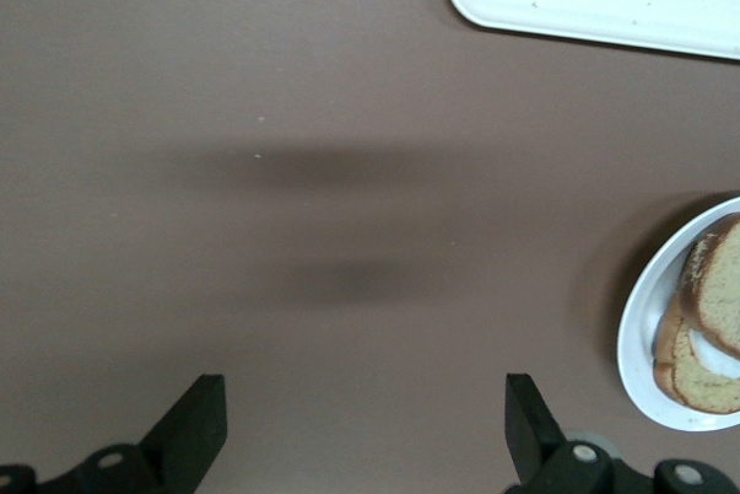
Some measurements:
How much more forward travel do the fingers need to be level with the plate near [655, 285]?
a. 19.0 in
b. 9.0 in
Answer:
b
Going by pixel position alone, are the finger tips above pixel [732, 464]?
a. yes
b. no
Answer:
a
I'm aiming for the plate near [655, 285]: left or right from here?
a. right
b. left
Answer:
a
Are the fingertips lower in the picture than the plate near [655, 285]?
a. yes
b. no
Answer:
a
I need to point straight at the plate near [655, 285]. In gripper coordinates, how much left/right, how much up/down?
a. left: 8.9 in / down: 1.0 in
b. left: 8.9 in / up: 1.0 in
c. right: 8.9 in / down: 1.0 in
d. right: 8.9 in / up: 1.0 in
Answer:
c
